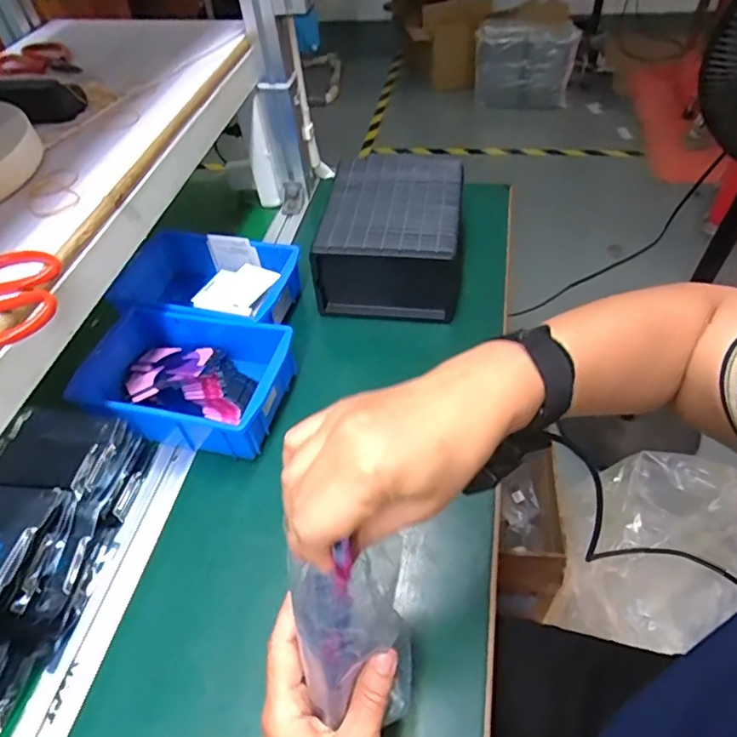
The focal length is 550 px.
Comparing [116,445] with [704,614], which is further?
[704,614]

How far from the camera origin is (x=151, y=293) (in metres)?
0.69

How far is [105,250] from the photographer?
17.98 inches

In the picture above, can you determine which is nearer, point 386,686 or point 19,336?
point 386,686

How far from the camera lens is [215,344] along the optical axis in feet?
2.01

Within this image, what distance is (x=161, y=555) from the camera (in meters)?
0.49

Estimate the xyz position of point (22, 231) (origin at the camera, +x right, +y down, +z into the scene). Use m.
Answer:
(-0.266, -0.106, 0.424)

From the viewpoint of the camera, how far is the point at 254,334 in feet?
1.91

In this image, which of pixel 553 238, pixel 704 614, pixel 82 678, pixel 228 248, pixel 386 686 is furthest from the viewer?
pixel 553 238

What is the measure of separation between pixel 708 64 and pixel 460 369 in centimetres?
63.2

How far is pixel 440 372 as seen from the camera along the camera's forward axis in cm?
31.1

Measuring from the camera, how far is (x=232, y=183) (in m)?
0.84

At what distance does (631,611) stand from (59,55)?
1.28 m

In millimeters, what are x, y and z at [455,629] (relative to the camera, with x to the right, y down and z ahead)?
(70, 210, 444)

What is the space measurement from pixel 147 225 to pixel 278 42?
321 millimetres

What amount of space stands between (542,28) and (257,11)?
6.538ft

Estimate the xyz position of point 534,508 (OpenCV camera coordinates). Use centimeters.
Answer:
(33.7, 28.5, 112.3)

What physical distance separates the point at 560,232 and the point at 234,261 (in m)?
1.47

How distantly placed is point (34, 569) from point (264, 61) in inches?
23.83

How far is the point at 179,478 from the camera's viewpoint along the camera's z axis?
0.54 metres

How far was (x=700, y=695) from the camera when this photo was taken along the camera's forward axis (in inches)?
10.49

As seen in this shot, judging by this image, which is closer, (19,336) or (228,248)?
(19,336)

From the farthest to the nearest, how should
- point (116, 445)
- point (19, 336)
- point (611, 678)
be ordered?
point (611, 678) > point (116, 445) > point (19, 336)
